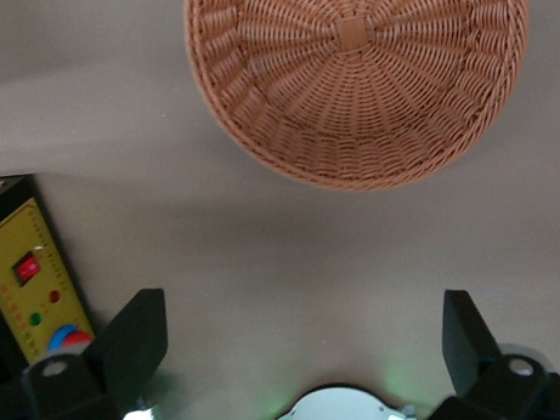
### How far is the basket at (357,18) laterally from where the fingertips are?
1.1 inches right to line up with the basket.

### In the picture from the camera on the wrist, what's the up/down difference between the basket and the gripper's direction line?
Move 4.8 inches up.

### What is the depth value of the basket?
17.3 inches, roughly.

